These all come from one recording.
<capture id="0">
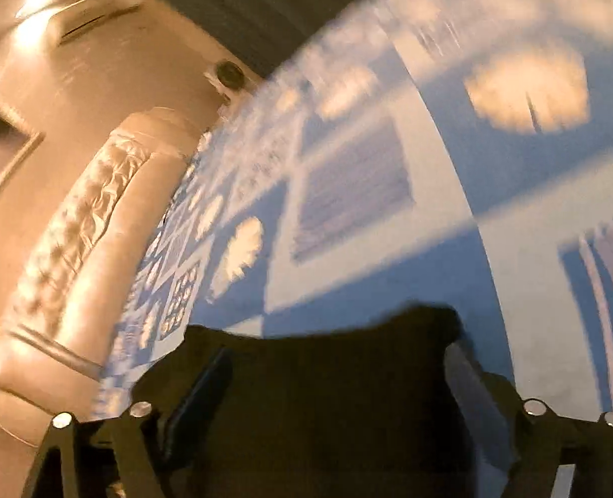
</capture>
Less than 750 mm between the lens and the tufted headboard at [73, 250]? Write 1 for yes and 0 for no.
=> 0
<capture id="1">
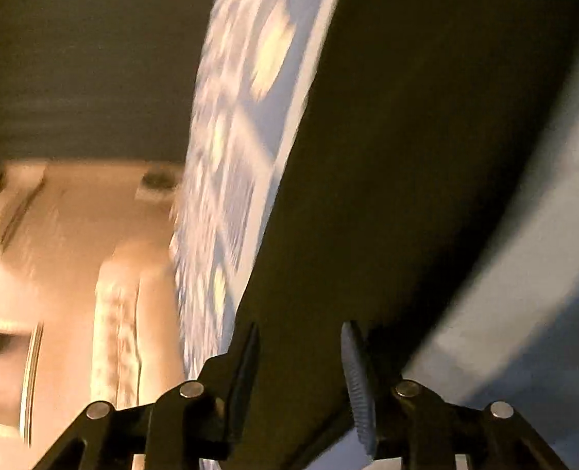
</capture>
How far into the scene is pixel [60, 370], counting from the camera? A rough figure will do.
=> 1494 mm.
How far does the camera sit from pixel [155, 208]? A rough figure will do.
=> 2896 mm.
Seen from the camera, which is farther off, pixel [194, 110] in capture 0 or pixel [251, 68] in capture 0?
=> Pixel [251, 68] in capture 0.
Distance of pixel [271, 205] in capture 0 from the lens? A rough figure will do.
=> 469 mm.
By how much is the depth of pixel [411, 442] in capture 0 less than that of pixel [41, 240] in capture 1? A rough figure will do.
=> 2152 mm.
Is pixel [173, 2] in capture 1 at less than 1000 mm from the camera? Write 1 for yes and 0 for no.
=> 0
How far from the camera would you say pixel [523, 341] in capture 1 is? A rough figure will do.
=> 78 mm.
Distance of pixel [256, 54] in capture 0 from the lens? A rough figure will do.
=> 2608 mm.
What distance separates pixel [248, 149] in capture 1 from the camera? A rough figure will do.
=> 373 mm.
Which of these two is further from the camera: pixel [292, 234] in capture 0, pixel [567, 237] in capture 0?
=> Pixel [292, 234] in capture 0.
